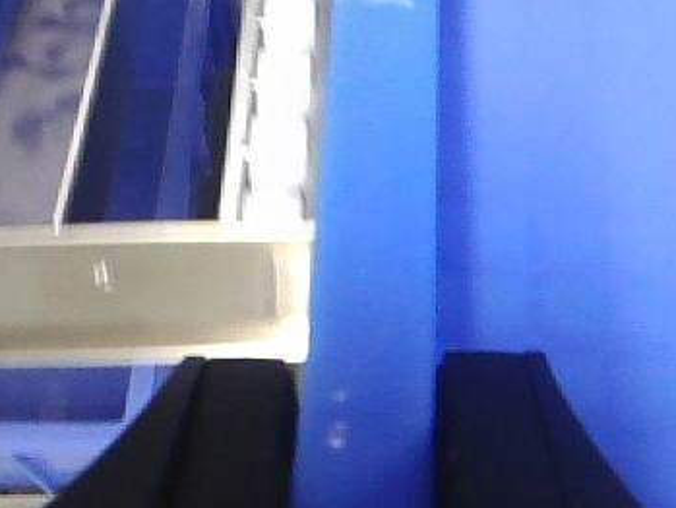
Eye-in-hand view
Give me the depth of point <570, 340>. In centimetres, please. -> 29.0 centimetres.
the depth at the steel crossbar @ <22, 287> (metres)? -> 0.343 metres.
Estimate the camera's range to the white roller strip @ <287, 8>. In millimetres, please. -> 392 millimetres.
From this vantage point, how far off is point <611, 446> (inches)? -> 11.1 inches.
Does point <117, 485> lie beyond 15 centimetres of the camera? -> No.
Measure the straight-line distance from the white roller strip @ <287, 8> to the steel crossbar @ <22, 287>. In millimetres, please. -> 153 millimetres.
